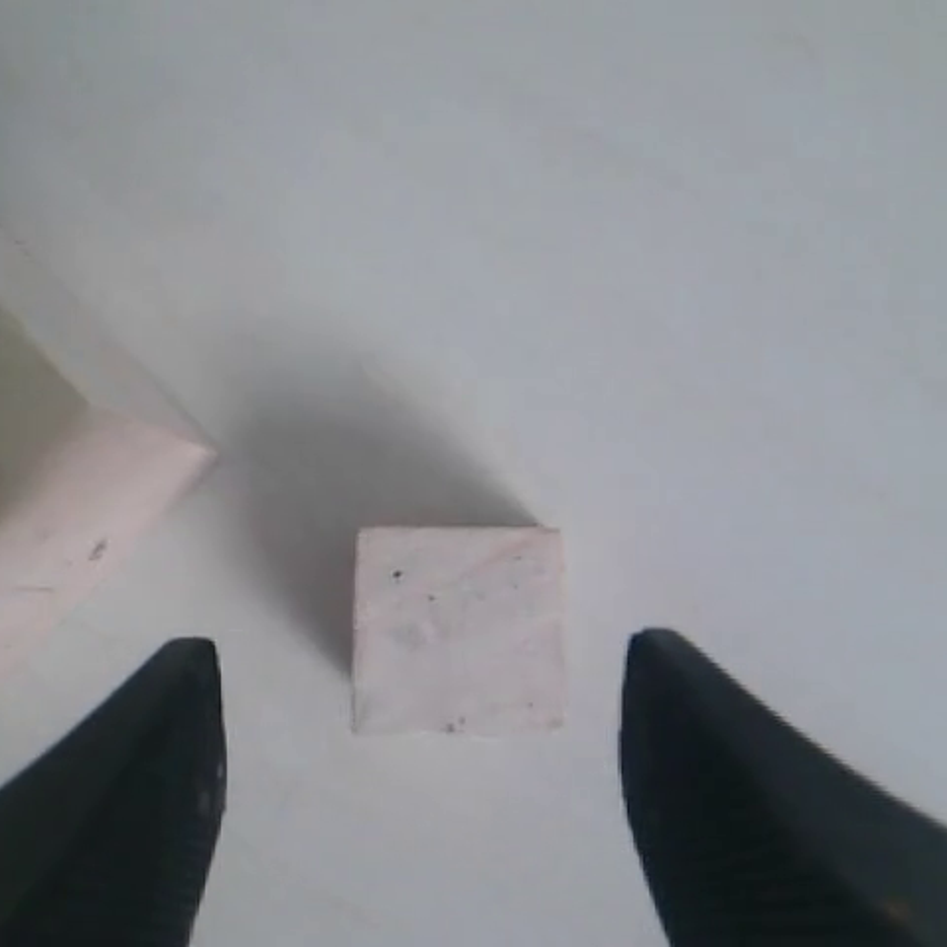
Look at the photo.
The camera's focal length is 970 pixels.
Input: If a scanner moves across this frame right to left, which of the small cube at 456,606 or the large cube at 79,454 gets scanned earlier?
Output: the small cube
Input: If the large cube at 79,454 were pushed directly away from the small cube at 456,606, would it move to the right or left in the image?
Output: left
Input: In a top-to-bottom list of what's in the photo, would the large cube at 79,454 be placed after the small cube at 456,606?
Output: no
